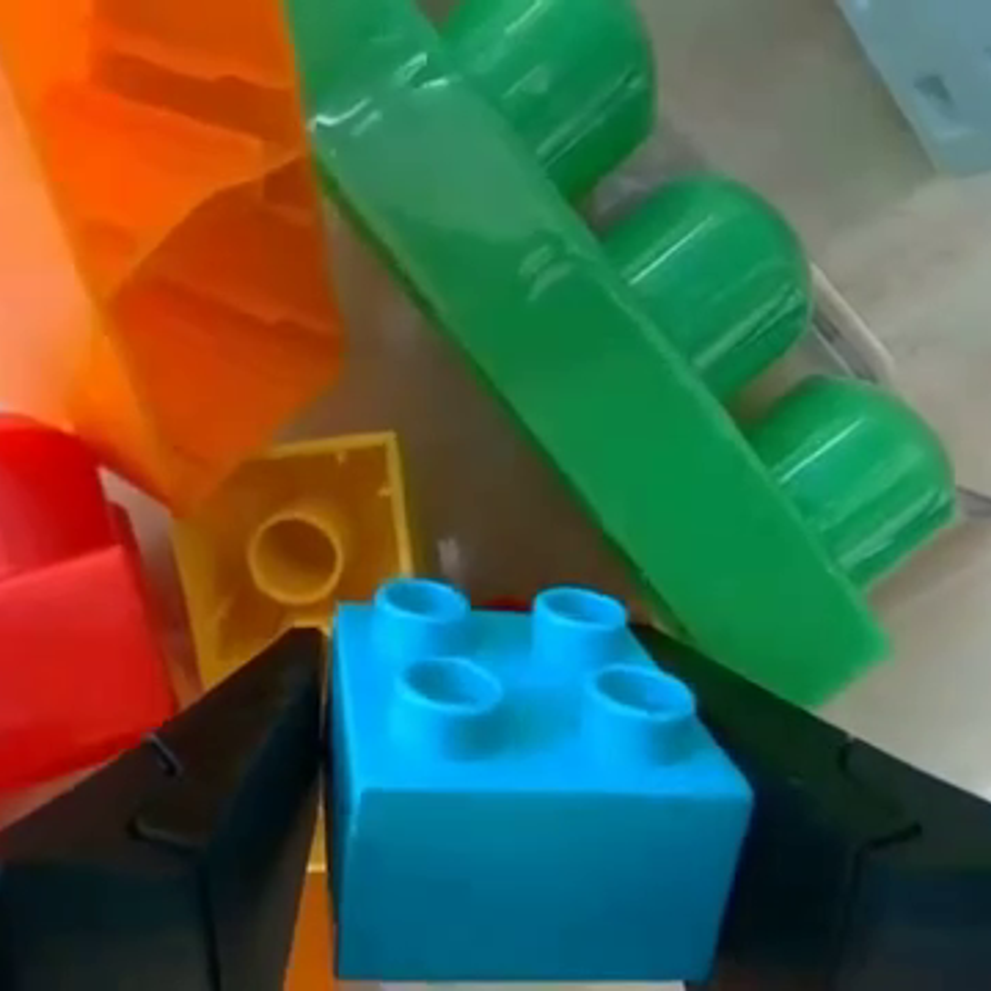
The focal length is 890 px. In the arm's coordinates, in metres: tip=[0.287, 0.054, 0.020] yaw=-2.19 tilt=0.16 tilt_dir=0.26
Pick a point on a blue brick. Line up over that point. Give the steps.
Blue brick: pixel (521, 780)
Going straight down, the gripper lands at: (472, 660)
Gap right in the image ≈ 0.005 m
Gap up in the image ≈ 0.007 m (measured parallel to the ground, though from here the point appears below the landing spot)
Image right, in the arm's axes = (cos(yaw), sin(yaw)) = (cos(-2.19), sin(-2.19)) = (-0.580, -0.814)
Image up, in the arm's axes = (-sin(yaw), cos(yaw)) = (0.814, -0.580)
Move = gap right × image right + gap up × image up = 0.005 × (-0.580, -0.814) + 0.007 × (0.814, -0.580) = (0.003, -0.008) m
Target = tip + move = (0.287, 0.054) + (0.003, -0.008) = (0.290, 0.046) m
Length of the move = √(0.003² + (-0.008)²) = 0.009 m
Already lined up (within 0.02 m)? 0.009 < 0.02, so yes
